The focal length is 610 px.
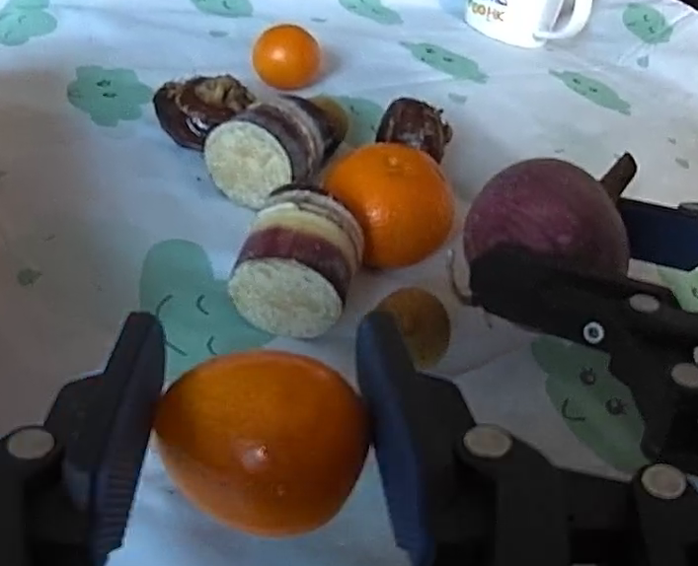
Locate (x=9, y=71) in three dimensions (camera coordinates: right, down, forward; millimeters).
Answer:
(-183, -111, 275)

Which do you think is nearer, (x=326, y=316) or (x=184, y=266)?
(x=326, y=316)

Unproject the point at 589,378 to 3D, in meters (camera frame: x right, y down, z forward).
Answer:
(0.084, 0.035, 0.197)

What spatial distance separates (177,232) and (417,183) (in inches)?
3.41

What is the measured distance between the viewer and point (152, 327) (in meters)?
0.108

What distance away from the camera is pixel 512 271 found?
149 millimetres

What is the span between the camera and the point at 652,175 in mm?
320

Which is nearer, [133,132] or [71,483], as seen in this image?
[71,483]

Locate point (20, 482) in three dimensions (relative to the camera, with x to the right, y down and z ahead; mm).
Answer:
(-42, 28, 69)

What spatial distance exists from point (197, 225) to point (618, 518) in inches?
6.93

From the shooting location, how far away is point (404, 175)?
0.671 feet

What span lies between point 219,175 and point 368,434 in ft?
0.481

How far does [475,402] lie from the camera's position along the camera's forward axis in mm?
181

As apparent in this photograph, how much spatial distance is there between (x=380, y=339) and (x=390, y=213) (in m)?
0.094

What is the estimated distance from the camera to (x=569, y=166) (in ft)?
0.529

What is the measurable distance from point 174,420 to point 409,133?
0.544 feet

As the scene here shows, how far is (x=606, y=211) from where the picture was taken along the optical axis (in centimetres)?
15.4

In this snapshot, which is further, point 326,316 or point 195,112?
point 195,112

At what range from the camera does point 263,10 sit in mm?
401

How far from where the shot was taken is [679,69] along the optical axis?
1.423 feet

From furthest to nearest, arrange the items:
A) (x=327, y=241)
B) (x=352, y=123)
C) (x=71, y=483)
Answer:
(x=352, y=123)
(x=327, y=241)
(x=71, y=483)

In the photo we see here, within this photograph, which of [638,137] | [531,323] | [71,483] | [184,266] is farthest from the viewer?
[638,137]

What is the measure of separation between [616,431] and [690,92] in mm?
367
